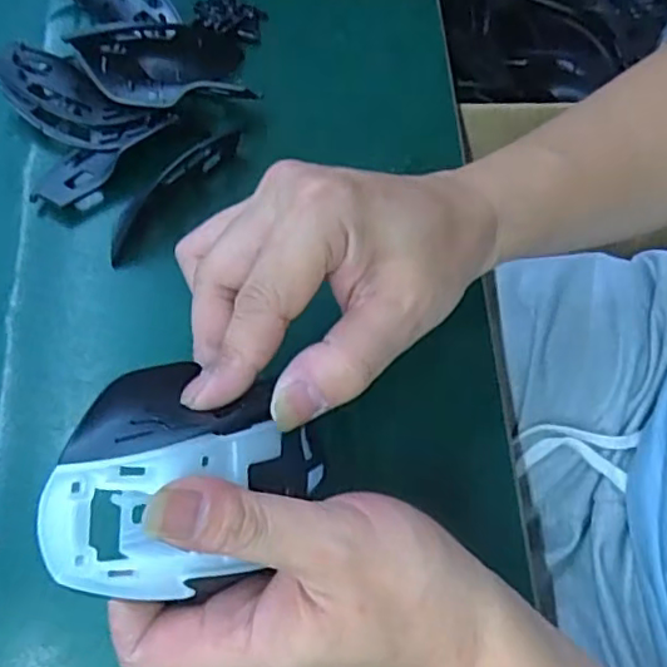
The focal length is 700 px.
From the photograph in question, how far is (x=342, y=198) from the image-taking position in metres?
0.244

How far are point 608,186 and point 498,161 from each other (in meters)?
0.051

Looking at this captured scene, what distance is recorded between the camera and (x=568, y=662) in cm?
25.9

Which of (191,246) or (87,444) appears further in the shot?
(191,246)

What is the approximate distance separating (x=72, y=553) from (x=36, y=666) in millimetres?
120

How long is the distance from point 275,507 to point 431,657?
7.4 cm

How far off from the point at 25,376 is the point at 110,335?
46 mm

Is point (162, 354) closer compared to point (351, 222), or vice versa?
point (351, 222)

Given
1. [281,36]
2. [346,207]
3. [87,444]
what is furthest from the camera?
[281,36]

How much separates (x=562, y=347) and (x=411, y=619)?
0.251m

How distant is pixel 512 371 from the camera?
43.3 centimetres

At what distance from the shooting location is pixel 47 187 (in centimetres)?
37.1

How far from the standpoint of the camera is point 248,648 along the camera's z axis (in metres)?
0.229

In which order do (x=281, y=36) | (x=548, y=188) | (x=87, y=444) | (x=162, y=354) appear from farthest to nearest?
(x=281, y=36) → (x=162, y=354) → (x=548, y=188) → (x=87, y=444)

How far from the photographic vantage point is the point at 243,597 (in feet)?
0.796

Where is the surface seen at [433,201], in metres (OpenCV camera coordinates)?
(0.038, -0.051, 0.270)

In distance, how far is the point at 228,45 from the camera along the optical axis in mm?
417

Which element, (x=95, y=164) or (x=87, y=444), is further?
(x=95, y=164)

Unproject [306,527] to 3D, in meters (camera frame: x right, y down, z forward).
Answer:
(-0.009, 0.061, 0.223)

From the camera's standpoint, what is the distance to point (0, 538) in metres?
0.315

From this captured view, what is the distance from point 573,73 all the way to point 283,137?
24.3 centimetres

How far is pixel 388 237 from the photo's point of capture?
254 millimetres

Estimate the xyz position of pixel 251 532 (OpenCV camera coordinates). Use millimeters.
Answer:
(-25, 61, 216)
